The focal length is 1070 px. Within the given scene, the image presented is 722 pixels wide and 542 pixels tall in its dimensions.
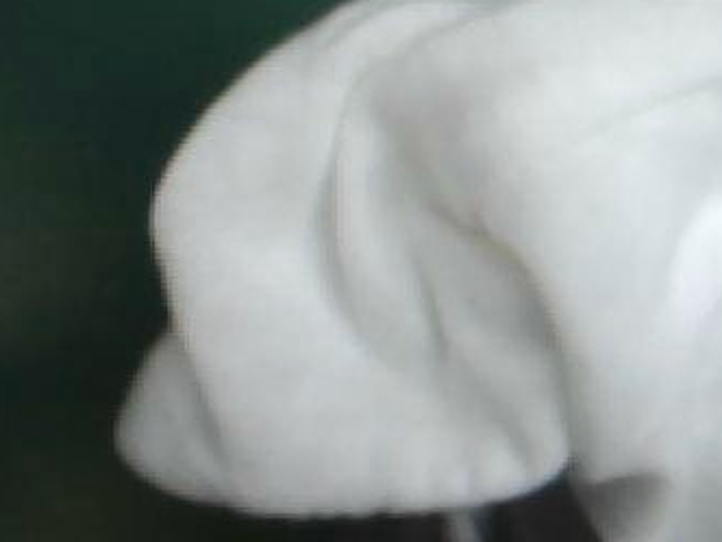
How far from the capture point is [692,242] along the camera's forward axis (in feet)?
0.38

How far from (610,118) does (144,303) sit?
2.19 inches

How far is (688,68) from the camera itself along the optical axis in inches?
4.40

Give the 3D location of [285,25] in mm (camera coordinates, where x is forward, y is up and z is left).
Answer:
(117, 27, 8)

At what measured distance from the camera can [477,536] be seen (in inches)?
4.18

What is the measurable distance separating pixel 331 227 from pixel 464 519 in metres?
0.03

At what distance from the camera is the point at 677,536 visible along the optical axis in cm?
12.3

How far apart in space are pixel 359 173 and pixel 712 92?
3.9 centimetres

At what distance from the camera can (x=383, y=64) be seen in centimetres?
11.4

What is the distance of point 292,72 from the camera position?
0.12 m

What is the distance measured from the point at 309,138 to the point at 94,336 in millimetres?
34

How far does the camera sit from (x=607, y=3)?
112mm

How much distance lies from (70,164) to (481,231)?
4.6 centimetres

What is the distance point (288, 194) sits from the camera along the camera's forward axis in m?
0.12

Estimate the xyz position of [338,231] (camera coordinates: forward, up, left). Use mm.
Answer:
(114, 4, 2)

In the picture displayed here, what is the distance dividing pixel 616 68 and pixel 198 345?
0.05 metres

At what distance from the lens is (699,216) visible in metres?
0.11

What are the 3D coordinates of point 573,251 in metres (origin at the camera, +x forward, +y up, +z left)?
(0.110, 0.002, -0.022)
